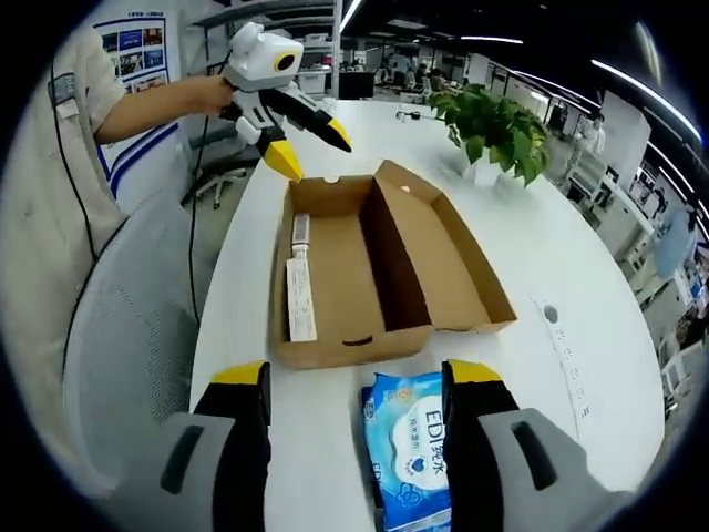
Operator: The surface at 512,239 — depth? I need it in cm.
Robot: 44.1 cm
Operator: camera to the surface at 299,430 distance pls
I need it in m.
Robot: 0.210 m
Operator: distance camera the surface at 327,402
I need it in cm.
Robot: 23.5 cm
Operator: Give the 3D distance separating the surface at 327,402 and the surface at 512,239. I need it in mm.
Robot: 488 mm
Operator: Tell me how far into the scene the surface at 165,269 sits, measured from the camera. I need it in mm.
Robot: 266 mm
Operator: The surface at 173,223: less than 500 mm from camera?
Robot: yep
